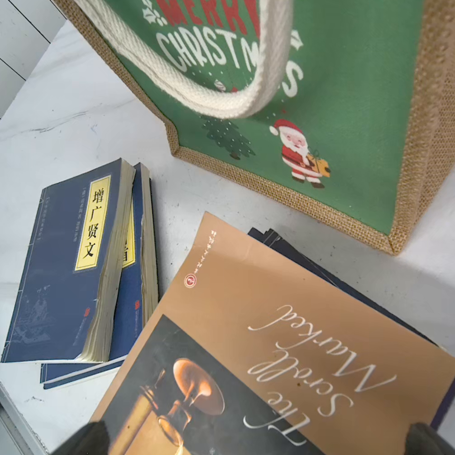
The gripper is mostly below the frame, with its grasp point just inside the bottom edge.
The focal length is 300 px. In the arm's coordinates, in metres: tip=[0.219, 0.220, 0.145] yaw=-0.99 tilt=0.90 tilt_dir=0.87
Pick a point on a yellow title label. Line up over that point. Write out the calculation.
Yellow title label: pixel (100, 187)
Spot straight below the gripper: (295, 425)
Error right in the picture ≈ -0.203 m
Error up in the picture ≈ 0.194 m
Picture right, in the arm's axes = (cos(yaw), sin(yaw)) = (cos(-0.99), sin(-0.99)) = (0.549, -0.836)
Picture up, in the arm's axes = (-sin(yaw), cos(yaw)) = (0.836, 0.549)
Move = error right × picture right + error up × picture up = -0.203 × (0.549, -0.836) + 0.194 × (0.836, 0.549) = (0.051, 0.276) m
Goal = tip + move = (0.219, 0.220) + (0.051, 0.276) = (0.270, 0.496) m
Length of the move = √(0.051² + 0.276²) = 0.281 m
Lined up before moving (within 0.02 m)? 0.281 ≥ 0.02, so no
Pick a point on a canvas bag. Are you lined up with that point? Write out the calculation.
Canvas bag: pixel (323, 98)
Spot straight below the gripper: (295, 425)
Error right in the picture ≈ 0.028 m
Error up in the picture ≈ 0.145 m
Picture right, in the arm's axes = (cos(yaw), sin(yaw)) = (cos(-0.99), sin(-0.99)) = (0.549, -0.836)
Picture up, in the arm's axes = (-sin(yaw), cos(yaw)) = (0.836, 0.549)
Move = error right × picture right + error up × picture up = 0.028 × (0.549, -0.836) + 0.145 × (0.836, 0.549) = (0.137, 0.056) m
Goal = tip + move = (0.219, 0.220) + (0.137, 0.056) = (0.356, 0.276) m
Length of the move = √(0.137² + 0.056²) = 0.148 m
Lined up (within 0.02 m)? 0.148 ≥ 0.02, so no
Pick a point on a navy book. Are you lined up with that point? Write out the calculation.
Navy book: pixel (66, 293)
Spot straight below the gripper: (295, 425)
Error right in the picture ≈ -0.223 m
Error up in the picture ≈ 0.094 m
Picture right, in the arm's axes = (cos(yaw), sin(yaw)) = (cos(-0.99), sin(-0.99)) = (0.549, -0.836)
Picture up, in the arm's axes = (-sin(yaw), cos(yaw)) = (0.836, 0.549)
Move = error right × picture right + error up × picture up = -0.223 × (0.549, -0.836) + 0.094 × (0.836, 0.549) = (-0.044, 0.238) m
Goal = tip + move = (0.219, 0.220) + (-0.044, 0.238) = (0.175, 0.458) m
Length of the move = √((-0.044)² + 0.238²) = 0.242 m
Lined up (within 0.02 m)? 0.242 ≥ 0.02, so no
